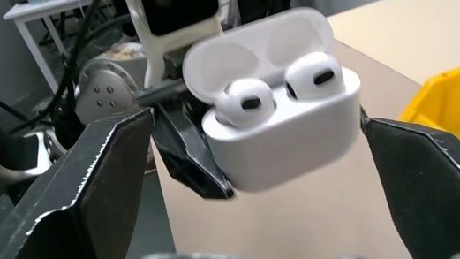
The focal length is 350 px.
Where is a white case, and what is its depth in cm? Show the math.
Position in the image: (305, 134)
Edges: (251, 24), (307, 172)
Size in the image = √((307 − 251)² + (172 − 24)²) = 158 px
Actual size ≈ 5.3 cm
Distance = focal length × actual size ÷ size in the image = 350 × 5.3 ÷ 158 = 11.7 cm
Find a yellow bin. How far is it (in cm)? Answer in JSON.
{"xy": [451, 101], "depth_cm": 36.8}
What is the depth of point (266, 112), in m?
0.105
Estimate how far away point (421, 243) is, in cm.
7.7
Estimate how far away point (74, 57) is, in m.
0.255
